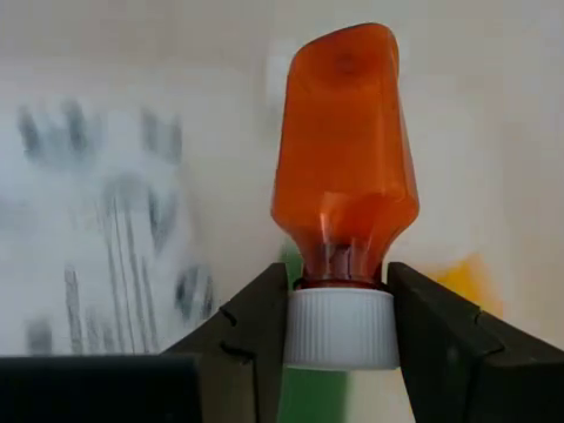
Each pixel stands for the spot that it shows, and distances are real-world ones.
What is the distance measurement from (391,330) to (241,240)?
0.406ft

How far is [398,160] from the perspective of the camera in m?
0.095

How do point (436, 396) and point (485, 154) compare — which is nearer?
point (436, 396)

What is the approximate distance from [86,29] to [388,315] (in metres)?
0.232

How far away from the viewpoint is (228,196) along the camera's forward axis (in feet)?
0.680

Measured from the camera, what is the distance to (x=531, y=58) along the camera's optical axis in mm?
250

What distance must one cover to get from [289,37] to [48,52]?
13.8cm

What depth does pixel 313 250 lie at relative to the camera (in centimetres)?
9.4

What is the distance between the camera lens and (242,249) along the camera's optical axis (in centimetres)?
20.0

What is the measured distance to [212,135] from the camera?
0.704ft

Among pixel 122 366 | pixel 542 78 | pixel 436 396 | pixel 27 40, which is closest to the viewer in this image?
pixel 122 366

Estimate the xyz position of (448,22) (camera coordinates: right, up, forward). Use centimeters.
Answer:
(11.2, 12.7, 25.1)

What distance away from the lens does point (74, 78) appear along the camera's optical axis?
0.215 meters

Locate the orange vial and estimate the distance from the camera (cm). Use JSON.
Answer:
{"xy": [343, 159], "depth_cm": 9.6}

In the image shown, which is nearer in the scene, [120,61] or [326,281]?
[326,281]

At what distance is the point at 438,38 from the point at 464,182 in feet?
0.329

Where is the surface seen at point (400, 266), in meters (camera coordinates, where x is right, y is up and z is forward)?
(0.031, -0.014, 0.098)

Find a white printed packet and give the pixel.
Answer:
(62,223)

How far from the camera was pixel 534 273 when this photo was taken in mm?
216
